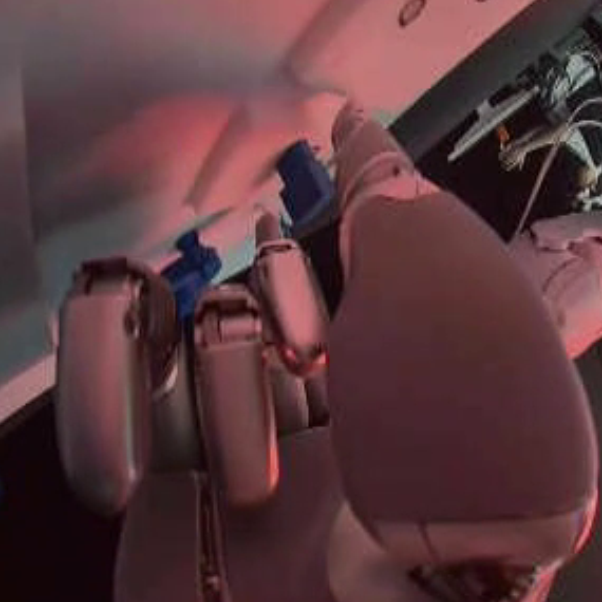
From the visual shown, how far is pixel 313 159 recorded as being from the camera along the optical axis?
0.12 meters

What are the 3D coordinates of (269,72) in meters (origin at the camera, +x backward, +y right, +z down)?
(-0.079, -0.012, -0.057)

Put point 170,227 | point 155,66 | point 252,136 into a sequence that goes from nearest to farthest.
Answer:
1. point 155,66
2. point 252,136
3. point 170,227

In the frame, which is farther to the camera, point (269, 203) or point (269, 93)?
point (269, 203)

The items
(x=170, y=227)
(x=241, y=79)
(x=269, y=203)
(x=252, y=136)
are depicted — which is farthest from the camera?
(x=269, y=203)

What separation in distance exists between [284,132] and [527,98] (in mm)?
1462

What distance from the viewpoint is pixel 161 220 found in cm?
11.8

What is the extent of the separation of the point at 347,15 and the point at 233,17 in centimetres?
3.5

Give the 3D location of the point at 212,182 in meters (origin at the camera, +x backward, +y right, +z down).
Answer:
(-0.107, -0.036, -0.036)

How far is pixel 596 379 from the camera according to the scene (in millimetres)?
1235

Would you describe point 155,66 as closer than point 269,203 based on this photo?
Yes

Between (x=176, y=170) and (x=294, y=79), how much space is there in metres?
0.05

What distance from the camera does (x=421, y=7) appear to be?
74 mm

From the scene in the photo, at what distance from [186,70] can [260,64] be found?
0.077 feet

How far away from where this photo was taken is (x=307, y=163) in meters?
0.12

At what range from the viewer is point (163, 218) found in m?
0.12

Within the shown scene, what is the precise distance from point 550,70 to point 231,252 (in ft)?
4.58

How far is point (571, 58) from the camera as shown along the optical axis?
2.070ft

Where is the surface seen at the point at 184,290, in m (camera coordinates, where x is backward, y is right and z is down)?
(-0.183, -0.077, -0.004)

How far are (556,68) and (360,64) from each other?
133.8 cm

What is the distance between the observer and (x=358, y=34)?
0.247ft

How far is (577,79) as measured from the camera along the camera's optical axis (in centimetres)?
70.1

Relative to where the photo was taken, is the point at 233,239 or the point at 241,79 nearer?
the point at 241,79
